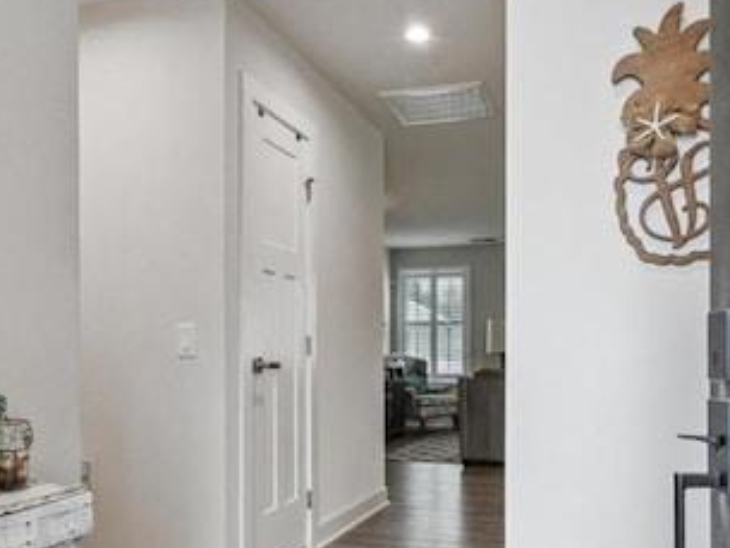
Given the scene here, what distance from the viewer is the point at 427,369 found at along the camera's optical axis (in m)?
11.7

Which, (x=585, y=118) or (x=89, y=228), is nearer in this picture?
(x=585, y=118)

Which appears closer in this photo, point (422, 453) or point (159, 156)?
point (159, 156)

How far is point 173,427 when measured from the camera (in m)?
3.19

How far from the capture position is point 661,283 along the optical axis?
5.48 ft

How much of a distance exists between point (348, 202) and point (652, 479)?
3.37 meters

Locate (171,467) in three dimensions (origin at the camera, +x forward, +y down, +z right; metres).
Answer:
(3.16, 0.83, -0.83)

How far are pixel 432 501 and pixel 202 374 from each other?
2.60m

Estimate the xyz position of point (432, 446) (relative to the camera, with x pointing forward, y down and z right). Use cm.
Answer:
(815, 191, 74)

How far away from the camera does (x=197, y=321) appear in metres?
3.20

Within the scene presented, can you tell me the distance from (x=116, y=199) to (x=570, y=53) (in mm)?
2232

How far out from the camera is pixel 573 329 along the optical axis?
1.72m

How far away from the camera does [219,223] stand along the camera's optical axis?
321cm

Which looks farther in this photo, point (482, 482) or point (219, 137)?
point (482, 482)

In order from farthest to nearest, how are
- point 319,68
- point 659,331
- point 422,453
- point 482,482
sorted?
point 422,453 → point 482,482 → point 319,68 → point 659,331

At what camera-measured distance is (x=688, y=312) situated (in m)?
1.65

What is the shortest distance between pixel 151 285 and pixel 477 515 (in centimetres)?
264

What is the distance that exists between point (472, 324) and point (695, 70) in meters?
10.3

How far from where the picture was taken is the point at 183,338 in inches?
126

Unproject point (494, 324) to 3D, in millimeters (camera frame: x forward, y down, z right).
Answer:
(10225, 707, 1754)

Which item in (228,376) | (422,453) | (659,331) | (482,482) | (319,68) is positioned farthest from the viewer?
(422,453)

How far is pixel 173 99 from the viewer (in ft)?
10.9

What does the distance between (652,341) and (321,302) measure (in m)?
2.76
